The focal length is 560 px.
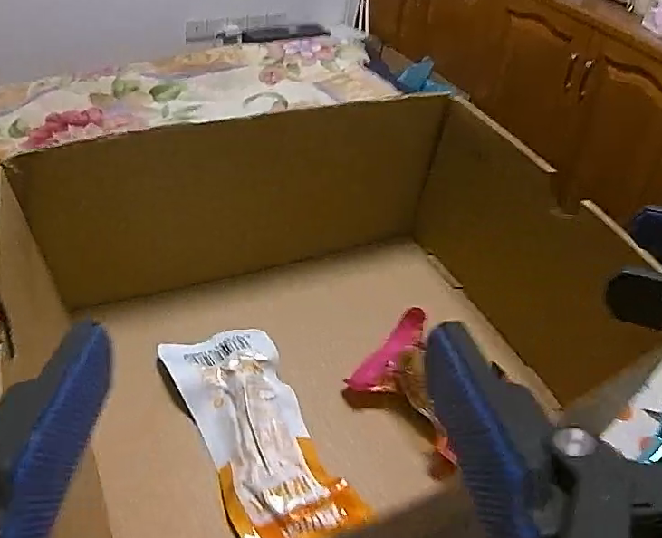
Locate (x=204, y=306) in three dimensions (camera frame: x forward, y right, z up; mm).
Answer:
(370, -85, -26)

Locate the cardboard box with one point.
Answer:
(221, 208)

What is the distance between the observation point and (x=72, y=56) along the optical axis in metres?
1.76

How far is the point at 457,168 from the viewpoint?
0.39 metres

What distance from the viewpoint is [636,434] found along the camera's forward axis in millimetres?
327

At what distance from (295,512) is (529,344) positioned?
0.19 m

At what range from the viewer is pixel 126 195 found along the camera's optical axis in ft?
1.02

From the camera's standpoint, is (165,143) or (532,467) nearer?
(532,467)

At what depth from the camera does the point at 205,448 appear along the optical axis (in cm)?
29.4

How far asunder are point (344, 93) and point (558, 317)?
1.02 meters

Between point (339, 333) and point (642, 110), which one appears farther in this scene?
point (642, 110)

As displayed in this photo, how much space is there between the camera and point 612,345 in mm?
294

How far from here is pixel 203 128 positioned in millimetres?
308

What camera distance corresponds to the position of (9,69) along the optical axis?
165.7 cm

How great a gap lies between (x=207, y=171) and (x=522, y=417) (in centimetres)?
27.3

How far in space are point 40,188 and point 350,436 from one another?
0.23 metres

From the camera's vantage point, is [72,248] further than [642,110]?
No

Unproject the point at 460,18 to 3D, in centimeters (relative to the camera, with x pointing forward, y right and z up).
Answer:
(171.1, 45.7, 82.5)
